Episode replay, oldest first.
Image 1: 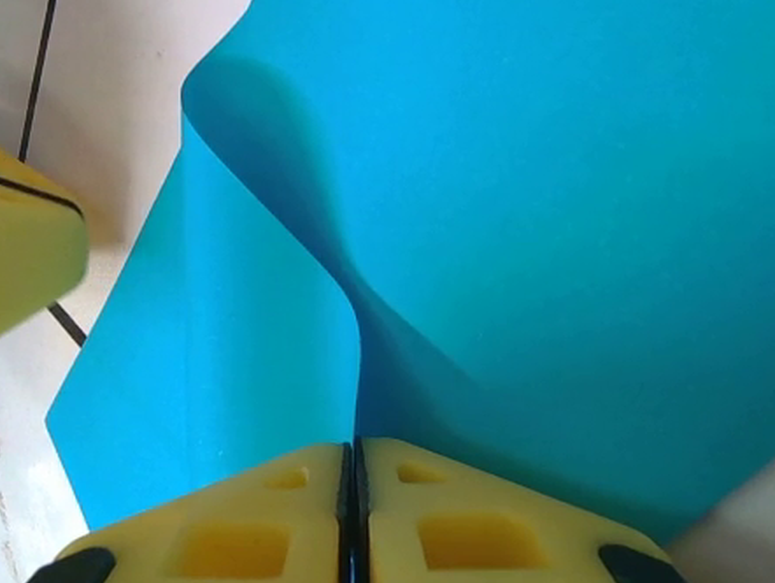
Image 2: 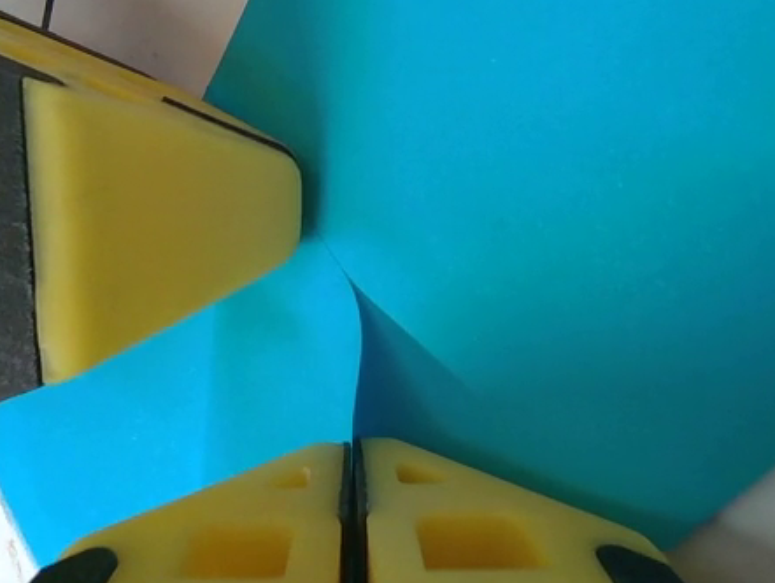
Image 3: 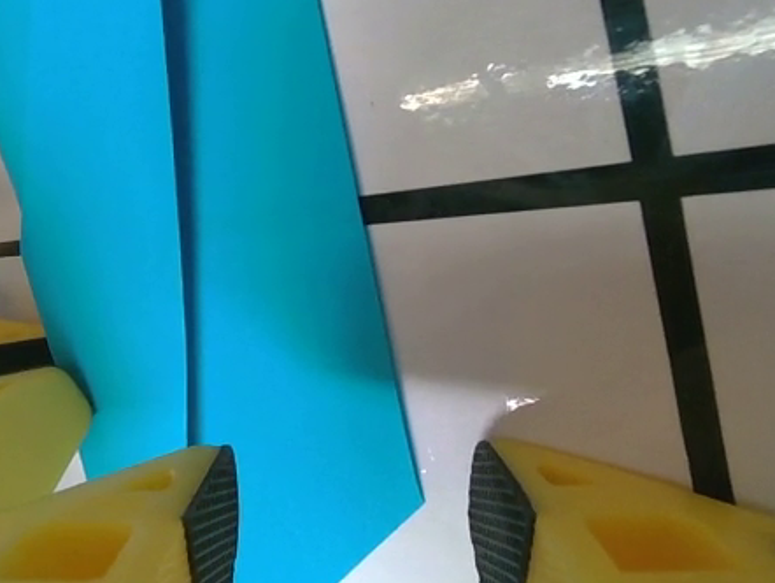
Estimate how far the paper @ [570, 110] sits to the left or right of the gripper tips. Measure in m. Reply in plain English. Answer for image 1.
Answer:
I'd say 0.024 m right.
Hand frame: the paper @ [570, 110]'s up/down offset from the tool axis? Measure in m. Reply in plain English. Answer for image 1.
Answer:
Go 0.049 m up.
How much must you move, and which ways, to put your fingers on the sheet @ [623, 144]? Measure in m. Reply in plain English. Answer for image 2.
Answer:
Move 0.028 m right, 0.047 m up and 0.002 m forward.
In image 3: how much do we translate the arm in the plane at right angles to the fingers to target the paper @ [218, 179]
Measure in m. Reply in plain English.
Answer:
0.021 m left and 0.030 m up.
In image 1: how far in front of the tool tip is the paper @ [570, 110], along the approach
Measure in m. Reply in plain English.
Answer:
About 0.007 m.
